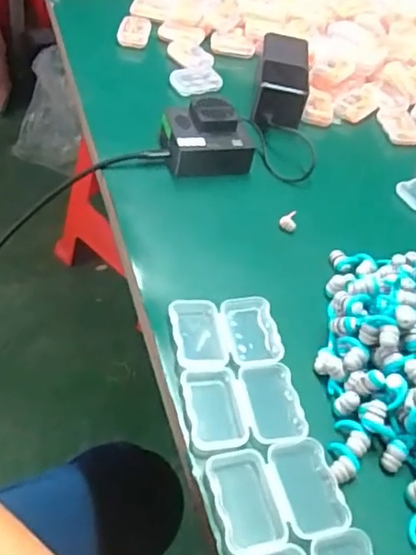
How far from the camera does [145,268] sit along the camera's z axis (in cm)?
47.9

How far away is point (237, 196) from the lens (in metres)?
0.556

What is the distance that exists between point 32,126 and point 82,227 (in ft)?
1.594

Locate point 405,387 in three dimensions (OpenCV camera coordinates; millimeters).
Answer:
(128, 70, 404)

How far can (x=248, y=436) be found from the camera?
387 millimetres

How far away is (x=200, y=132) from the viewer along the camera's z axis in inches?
21.83

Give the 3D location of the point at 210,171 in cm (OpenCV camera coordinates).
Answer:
(0.2, -10.2, 56.6)

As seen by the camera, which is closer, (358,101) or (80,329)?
(358,101)

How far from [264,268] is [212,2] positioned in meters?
0.445

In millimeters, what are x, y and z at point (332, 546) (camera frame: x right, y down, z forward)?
(70, 150, 360)

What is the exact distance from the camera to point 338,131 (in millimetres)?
661

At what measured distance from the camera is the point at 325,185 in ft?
1.904

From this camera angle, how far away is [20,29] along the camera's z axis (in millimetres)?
1899

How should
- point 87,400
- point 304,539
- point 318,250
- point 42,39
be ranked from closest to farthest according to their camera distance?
1. point 304,539
2. point 318,250
3. point 87,400
4. point 42,39

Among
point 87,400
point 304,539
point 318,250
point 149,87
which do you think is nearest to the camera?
point 304,539

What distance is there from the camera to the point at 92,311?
135.1 cm

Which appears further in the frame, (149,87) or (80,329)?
(80,329)

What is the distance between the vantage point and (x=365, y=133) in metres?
0.664

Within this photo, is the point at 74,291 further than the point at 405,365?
Yes

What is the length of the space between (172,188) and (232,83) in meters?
0.258

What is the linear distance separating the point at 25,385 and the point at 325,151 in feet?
2.907

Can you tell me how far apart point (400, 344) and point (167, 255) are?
0.625 ft

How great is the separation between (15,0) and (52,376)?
1422mm
